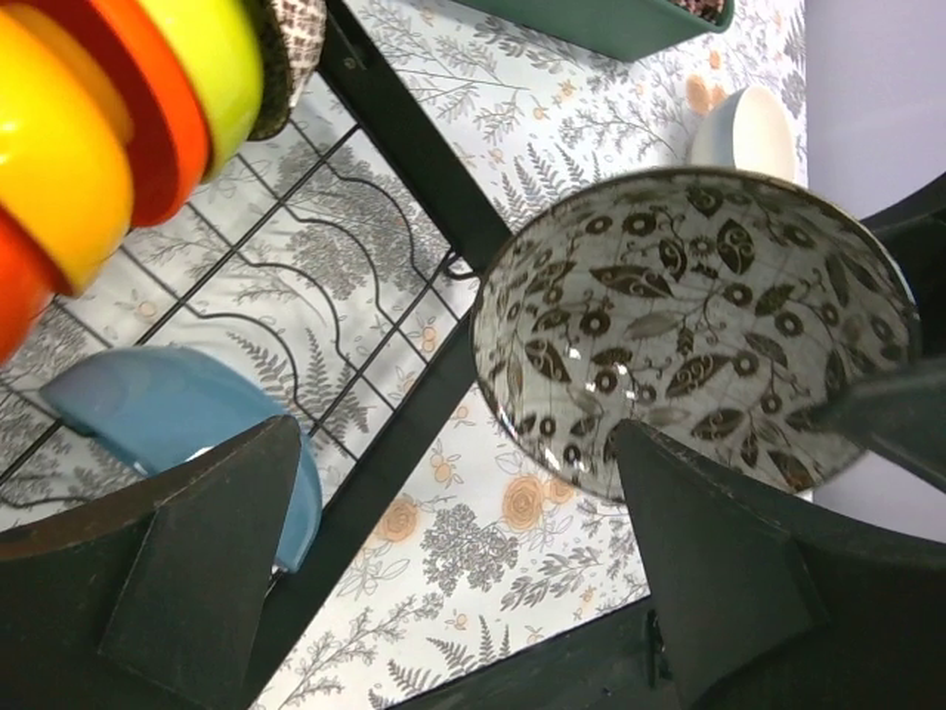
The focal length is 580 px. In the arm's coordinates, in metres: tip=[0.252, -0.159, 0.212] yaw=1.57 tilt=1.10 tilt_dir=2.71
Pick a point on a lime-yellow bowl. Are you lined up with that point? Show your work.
Lime-yellow bowl: pixel (212, 33)
Spot straight below the gripper: (225, 413)
Gap right in the image ≈ -0.043 m
Gap up in the image ≈ 0.128 m
Image right, in the arm's axes = (cos(yaw), sin(yaw)) = (cos(1.57), sin(1.57)) = (0.001, 1.000)
Image up, in the arm's axes = (-sin(yaw), cos(yaw)) = (-1.000, 0.001)
Move = gap right × image right + gap up × image up = -0.043 × (0.001, 1.000) + 0.128 × (-1.000, 0.001) = (-0.128, -0.043) m
Goal = tip + move = (0.252, -0.159) + (-0.128, -0.043) = (0.124, -0.202) m
Length of the move = √((-0.128)² + (-0.043)²) = 0.135 m
Lined up (within 0.02 m)? 0.135 ≥ 0.02, so no
